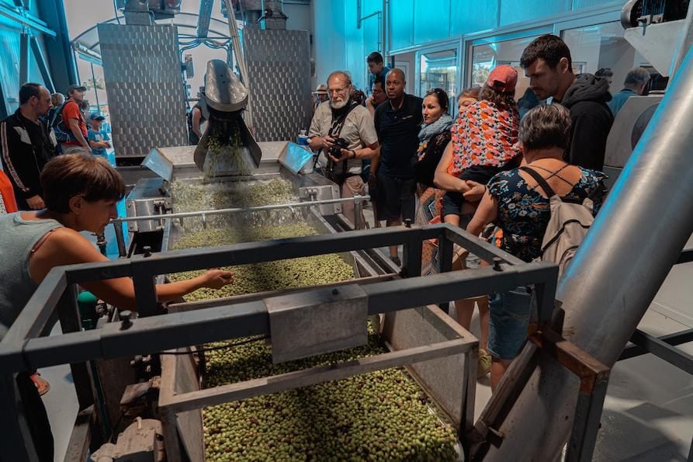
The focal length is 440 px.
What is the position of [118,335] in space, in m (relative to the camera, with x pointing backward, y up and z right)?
(-0.69, -0.16, -0.35)

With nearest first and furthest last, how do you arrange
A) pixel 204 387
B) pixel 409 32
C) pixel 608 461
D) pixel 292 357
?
1. pixel 292 357
2. pixel 204 387
3. pixel 608 461
4. pixel 409 32

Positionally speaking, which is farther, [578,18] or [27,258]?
[578,18]

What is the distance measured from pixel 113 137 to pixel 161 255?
153 inches

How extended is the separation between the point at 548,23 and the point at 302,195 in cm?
307

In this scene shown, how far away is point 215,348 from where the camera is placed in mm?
1279

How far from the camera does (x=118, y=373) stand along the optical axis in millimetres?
1442

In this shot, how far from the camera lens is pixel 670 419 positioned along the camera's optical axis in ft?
7.12

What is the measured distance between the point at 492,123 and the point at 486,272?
62.1 inches

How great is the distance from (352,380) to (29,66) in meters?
9.17

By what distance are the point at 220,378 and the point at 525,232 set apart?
4.19 ft

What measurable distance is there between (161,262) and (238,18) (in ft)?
14.5

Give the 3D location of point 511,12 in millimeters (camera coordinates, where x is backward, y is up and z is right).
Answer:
(-4852, 2396, 1816)

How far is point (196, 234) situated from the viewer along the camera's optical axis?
3.19 meters

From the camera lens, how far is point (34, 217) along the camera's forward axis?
4.36 ft

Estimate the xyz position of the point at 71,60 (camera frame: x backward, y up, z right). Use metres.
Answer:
(-9.95, 3.85, -6.19)

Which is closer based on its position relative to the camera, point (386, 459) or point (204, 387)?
point (386, 459)

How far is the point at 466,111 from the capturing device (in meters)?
2.32

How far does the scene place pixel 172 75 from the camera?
436cm

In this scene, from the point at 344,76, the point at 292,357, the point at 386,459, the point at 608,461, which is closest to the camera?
the point at 292,357

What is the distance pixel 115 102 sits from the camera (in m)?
4.28

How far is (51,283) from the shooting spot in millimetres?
919

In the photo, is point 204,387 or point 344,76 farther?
point 344,76
